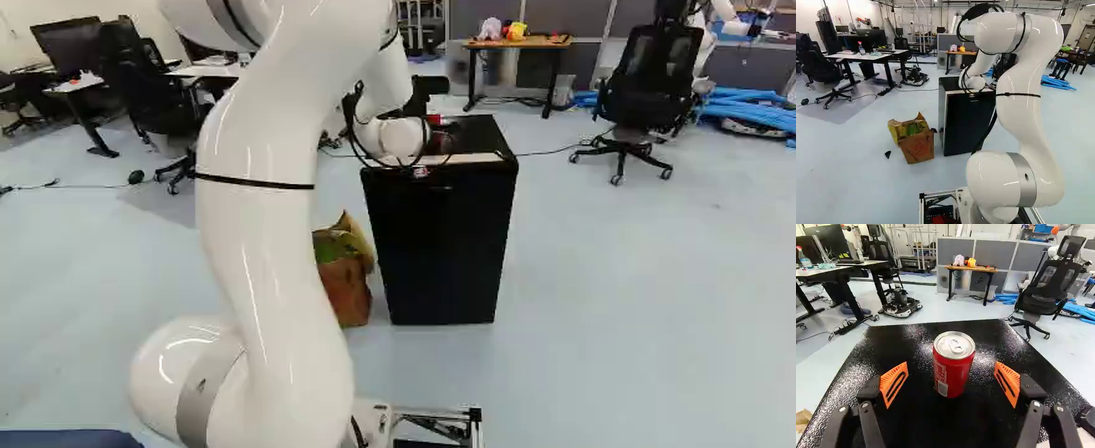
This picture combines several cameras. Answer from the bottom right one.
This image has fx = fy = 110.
How wide must the gripper open to fit around the red drink can located at <952, 372>, in meters? Leave out the unit.
Answer: 0.051
